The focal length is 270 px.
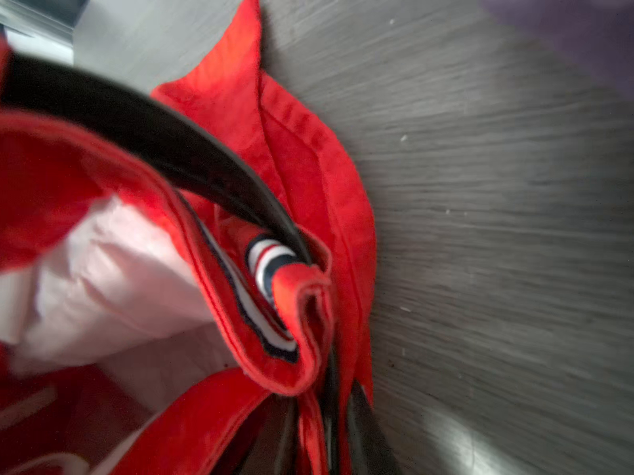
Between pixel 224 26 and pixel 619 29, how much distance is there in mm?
209

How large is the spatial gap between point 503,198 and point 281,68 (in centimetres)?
13.1

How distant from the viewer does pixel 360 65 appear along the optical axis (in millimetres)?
118

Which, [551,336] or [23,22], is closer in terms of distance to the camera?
[551,336]

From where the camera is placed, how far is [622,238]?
6.7cm

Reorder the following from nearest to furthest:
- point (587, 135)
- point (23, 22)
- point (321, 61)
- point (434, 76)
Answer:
point (587, 135), point (434, 76), point (321, 61), point (23, 22)

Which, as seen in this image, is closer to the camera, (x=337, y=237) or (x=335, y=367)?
(x=335, y=367)

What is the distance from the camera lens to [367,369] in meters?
0.108

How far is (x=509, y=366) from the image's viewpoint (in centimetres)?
8.2

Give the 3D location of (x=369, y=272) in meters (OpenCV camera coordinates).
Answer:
(0.021, 0.013, 0.106)

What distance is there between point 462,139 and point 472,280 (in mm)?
46

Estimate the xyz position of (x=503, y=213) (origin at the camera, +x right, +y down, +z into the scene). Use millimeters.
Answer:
(60, -7, 83)

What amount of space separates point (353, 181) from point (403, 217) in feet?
0.083

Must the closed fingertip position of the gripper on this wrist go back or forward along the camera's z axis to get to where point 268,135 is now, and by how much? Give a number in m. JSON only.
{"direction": "forward", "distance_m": 0.039}

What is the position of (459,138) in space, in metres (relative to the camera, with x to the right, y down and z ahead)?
(0.050, -0.032, 0.091)

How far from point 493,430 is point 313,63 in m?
0.162

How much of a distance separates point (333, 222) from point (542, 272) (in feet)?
0.234

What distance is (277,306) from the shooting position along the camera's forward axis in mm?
83

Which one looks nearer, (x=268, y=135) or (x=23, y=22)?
(x=268, y=135)

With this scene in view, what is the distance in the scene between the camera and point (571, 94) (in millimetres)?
73

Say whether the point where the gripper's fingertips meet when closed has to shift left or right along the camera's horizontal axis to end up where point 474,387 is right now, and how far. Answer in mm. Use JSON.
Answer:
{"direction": "right", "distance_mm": 50}

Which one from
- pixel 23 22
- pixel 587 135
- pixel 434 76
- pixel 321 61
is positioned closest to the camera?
pixel 587 135

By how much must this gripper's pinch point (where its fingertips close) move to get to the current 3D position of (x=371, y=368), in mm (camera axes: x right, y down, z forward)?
(19, 0, 15)

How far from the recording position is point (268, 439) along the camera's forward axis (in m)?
0.062

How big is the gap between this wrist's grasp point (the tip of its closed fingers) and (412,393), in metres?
0.035

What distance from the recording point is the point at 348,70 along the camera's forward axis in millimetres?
122

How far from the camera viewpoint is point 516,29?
81 millimetres
